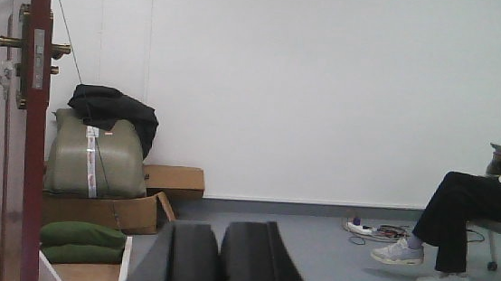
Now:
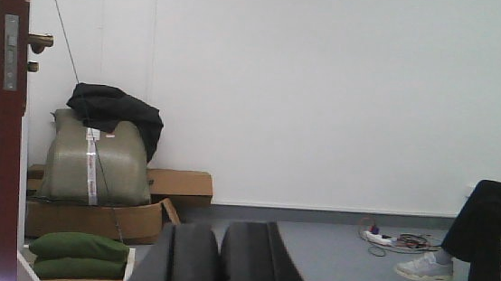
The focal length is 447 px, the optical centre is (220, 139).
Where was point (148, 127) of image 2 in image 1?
[144, 126]
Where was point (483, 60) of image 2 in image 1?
[457, 62]
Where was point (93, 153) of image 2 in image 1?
[93, 149]
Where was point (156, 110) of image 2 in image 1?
[152, 109]
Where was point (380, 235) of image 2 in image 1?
[361, 226]
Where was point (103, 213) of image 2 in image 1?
[102, 205]
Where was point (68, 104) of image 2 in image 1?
[69, 104]
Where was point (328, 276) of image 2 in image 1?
[311, 262]
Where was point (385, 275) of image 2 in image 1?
[363, 260]
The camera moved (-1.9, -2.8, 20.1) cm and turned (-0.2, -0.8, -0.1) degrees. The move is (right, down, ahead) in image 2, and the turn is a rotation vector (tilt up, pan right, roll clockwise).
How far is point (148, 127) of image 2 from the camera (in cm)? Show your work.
Match in image 1: (144, 126)
Lens distortion: small
Without the rotation = (144, 126) rotated by (0.2, 0.8, 0.1) degrees = (150, 124)
Shift in y = 124 − 127 = -3 px, too small to triangulate
Depth ≈ 290.6 cm
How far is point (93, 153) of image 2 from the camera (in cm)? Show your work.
Match in image 1: (93, 149)
Lens distortion: small
Without the rotation = (93, 149) rotated by (0.2, 0.8, 0.1) degrees = (100, 147)
Shift in x = 100 − 93 = 7 px, too small to triangulate
Depth ≈ 259.0 cm
